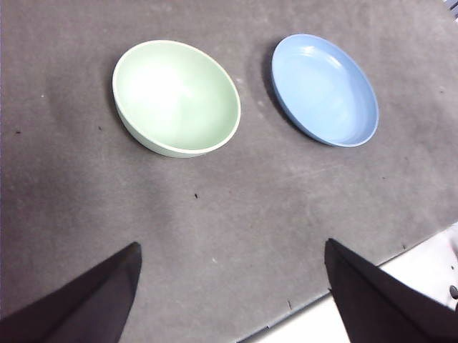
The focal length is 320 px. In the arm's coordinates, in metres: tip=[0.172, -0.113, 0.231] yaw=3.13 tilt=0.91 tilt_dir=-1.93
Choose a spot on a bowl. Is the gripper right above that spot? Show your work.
Bowl: pixel (175, 97)
Where the gripper would land: (141, 305)
Offset right in the image ≈ 0.007 m
Offset up in the image ≈ 0.230 m
Image right, in the arm's axes = (cos(yaw), sin(yaw)) = (cos(3.13), sin(3.13)) = (-1.000, 0.012)
Image up, in the arm's axes = (-sin(yaw), cos(yaw)) = (-0.012, -1.000)
Move = offset right × image right + offset up × image up = 0.007 × (-1.000, 0.012) + 0.230 × (-0.012, -1.000) = (-0.010, -0.230) m
New position = tip + move = (0.172, -0.113) + (-0.010, -0.230) = (0.162, -0.343) m
Distance to move = √((-0.010)² + (-0.230)²) = 0.230 m
Lined up (within 0.02 m)? 0.230 ≥ 0.02, so no
